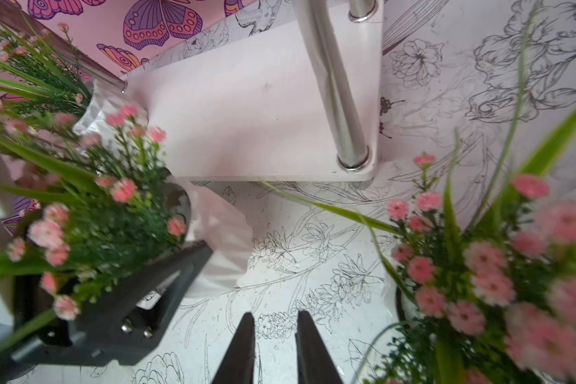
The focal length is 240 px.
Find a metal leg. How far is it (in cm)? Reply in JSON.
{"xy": [309, 2], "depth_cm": 9.3}
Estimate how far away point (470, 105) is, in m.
0.24
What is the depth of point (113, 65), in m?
0.67
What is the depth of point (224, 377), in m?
0.06
